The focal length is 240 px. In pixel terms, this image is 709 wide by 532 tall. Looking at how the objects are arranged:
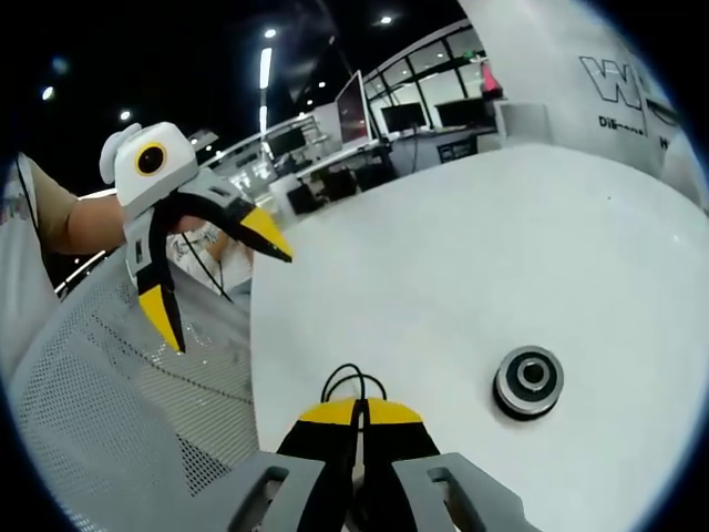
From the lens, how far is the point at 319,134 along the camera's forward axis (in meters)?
3.880

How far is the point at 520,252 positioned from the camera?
0.198 metres

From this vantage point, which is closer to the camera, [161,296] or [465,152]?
[161,296]

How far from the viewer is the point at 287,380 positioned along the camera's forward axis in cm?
16.9

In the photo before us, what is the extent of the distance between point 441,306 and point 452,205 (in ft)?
0.734

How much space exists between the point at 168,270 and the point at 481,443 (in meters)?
0.225

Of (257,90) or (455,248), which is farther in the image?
(257,90)

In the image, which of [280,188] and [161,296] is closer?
[161,296]

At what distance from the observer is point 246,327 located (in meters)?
0.273

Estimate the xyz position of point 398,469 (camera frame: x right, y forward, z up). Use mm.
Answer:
(11, 48, -51)

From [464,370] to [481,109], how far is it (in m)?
2.997

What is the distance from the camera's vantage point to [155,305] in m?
0.105

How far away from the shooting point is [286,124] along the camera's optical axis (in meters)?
3.781

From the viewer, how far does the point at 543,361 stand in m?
0.092

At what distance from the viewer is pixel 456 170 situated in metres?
0.512

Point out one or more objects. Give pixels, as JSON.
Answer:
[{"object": "rings", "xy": [352, 384]}, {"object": "mesh chair", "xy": [134, 388]}]

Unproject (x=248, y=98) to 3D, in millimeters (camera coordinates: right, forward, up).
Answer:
(-1768, 2658, 2998)

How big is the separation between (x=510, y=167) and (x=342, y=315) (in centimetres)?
54.1
